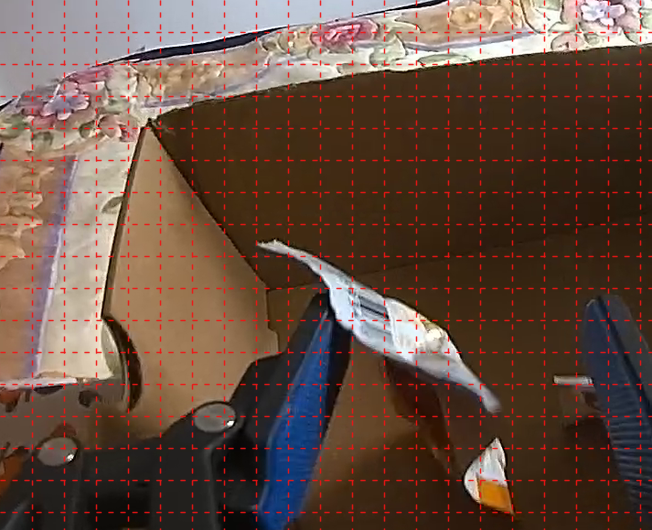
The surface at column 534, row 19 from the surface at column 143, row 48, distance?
138.8 centimetres
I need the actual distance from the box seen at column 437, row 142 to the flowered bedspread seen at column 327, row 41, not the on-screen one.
85.4 centimetres
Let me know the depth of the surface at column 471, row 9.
102.0 centimetres
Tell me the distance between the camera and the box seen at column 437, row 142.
26.0 centimetres
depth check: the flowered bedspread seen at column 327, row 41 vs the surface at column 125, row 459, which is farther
the flowered bedspread seen at column 327, row 41
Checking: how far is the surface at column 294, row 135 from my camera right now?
25.1 centimetres
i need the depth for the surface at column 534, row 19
98.9 centimetres
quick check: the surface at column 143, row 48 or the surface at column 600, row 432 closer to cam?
the surface at column 600, row 432
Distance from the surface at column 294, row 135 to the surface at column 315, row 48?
84.2 centimetres
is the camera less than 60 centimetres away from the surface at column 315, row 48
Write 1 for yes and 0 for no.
0
